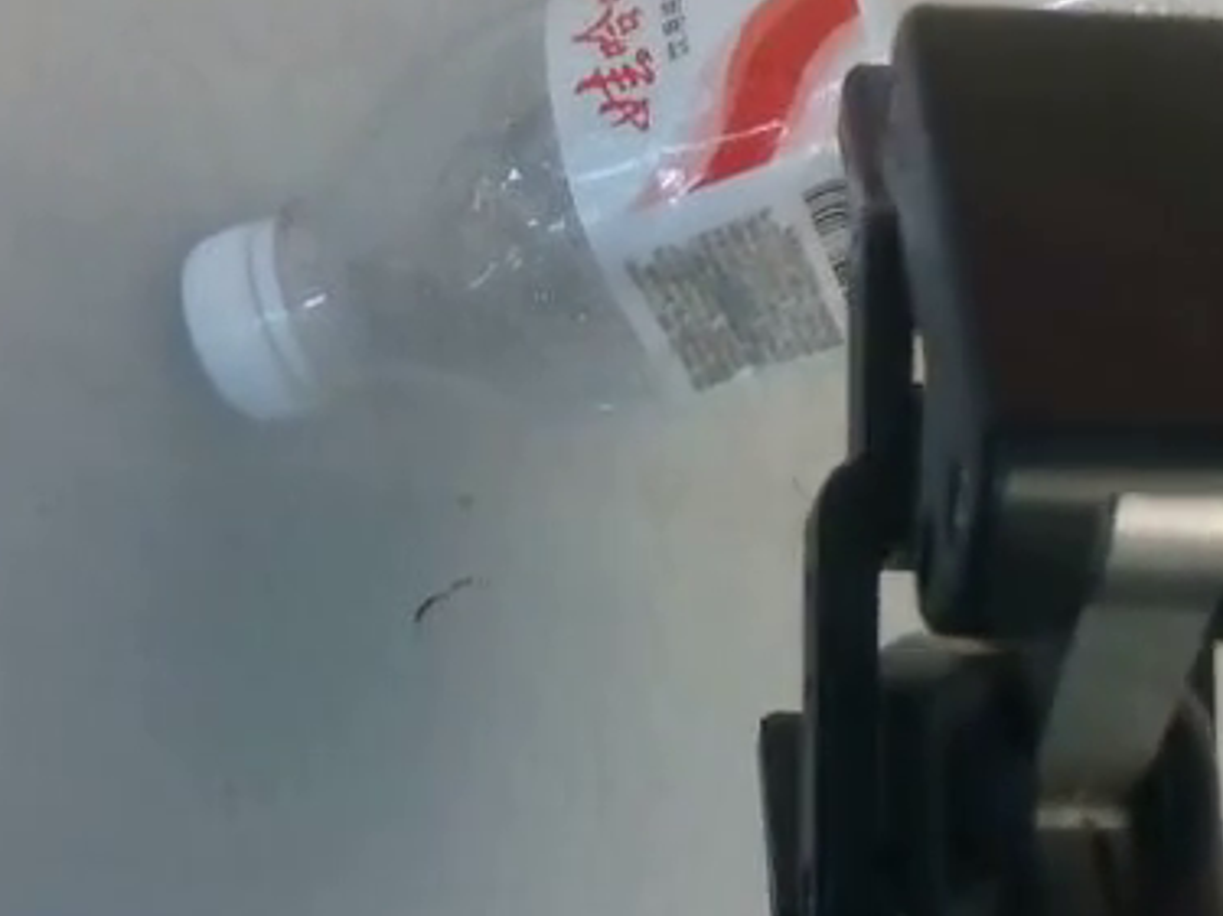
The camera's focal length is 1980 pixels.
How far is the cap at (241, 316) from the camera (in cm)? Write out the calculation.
Physical span ≈ 3.0 cm
Edges: (223, 232), (265, 420)
Apparent span = sqrt((265 - 223)^2 + (420 - 232)^2) = 193 px
Depth = focal length * physical span / apparent span = 1980 * 3.0 / 193 = 30.8 cm
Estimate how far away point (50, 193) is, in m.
0.35
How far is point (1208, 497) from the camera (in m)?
0.12
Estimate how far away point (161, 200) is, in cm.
34.7
